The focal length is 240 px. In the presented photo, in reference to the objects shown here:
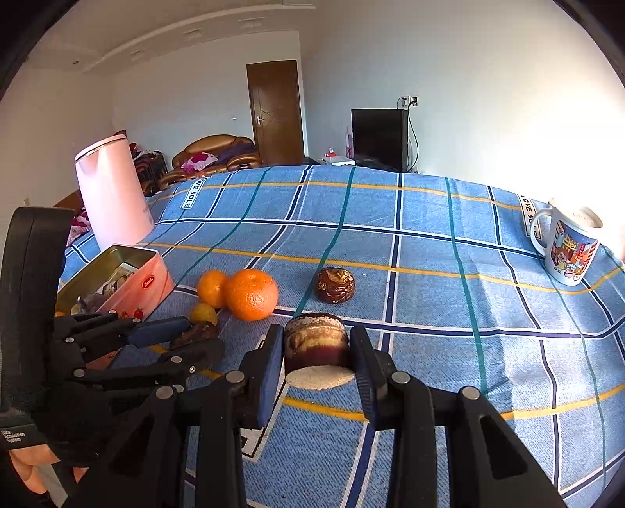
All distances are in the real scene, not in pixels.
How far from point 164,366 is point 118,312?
0.422ft

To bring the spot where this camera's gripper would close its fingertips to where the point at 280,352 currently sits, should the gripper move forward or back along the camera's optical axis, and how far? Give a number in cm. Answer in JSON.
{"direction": "back", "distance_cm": 2.8}

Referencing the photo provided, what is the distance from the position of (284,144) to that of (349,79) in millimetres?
2274

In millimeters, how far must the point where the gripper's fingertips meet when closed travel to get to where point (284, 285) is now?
115

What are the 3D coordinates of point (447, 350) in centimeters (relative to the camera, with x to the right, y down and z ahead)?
(10.1, 6.2, 15.6)

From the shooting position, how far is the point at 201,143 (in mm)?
3136

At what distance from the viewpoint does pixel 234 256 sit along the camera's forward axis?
28.9 cm

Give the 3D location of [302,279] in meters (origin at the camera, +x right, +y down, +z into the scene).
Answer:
(-0.012, 0.010, 0.244)

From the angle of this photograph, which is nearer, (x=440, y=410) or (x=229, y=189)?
(x=440, y=410)

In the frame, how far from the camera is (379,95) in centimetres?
156.8

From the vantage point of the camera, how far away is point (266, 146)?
3875 millimetres

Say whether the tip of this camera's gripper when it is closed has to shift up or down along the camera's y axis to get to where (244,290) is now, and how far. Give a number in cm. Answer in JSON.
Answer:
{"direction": "up", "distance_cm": 2.0}

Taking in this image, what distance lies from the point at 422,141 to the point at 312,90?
268.8 cm

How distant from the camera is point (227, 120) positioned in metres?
3.361

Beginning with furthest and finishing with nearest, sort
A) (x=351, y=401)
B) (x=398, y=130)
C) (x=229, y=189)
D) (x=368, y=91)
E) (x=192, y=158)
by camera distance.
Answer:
(x=192, y=158), (x=368, y=91), (x=398, y=130), (x=229, y=189), (x=351, y=401)

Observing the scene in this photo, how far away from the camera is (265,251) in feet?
0.954

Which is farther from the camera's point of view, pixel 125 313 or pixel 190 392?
pixel 125 313

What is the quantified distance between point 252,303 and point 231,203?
264 millimetres

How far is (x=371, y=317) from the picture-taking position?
19.5 cm

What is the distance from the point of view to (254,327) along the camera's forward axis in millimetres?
194

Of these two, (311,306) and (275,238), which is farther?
(275,238)

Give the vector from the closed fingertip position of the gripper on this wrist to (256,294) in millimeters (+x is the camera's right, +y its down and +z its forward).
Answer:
(-48, -17, 58)

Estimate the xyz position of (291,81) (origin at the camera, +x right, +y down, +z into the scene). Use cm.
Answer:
(-42.8, -334.4, 330.2)

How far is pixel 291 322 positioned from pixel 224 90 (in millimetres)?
4508

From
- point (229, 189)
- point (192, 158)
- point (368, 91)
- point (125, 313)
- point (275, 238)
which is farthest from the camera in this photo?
point (192, 158)

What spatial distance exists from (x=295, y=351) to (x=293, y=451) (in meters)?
0.072

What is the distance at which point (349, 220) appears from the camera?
1.060ft
